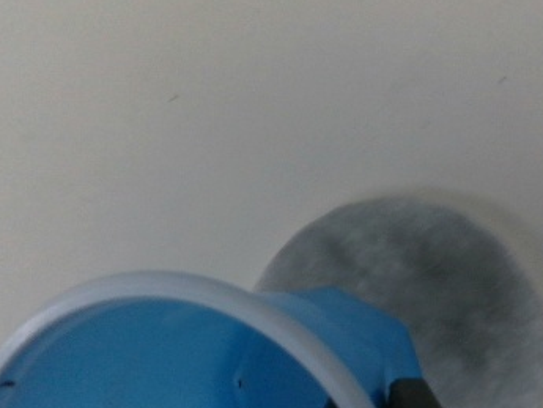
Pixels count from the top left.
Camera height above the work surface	210 mm
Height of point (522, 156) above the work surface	0 mm
